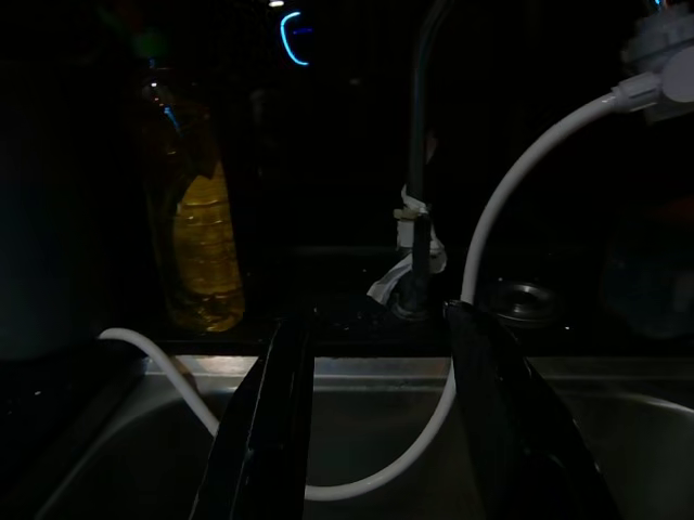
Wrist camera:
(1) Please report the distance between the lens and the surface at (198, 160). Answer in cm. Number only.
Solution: 38.3
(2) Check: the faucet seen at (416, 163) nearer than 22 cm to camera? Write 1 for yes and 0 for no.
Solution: 0
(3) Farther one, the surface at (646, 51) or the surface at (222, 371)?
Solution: surface at (222, 371)
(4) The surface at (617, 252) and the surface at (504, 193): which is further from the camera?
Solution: surface at (617, 252)
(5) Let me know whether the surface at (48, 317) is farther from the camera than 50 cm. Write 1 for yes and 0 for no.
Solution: 0
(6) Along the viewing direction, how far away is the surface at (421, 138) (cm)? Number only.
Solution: 36.4
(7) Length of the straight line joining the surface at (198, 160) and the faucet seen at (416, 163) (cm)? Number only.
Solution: 18.8
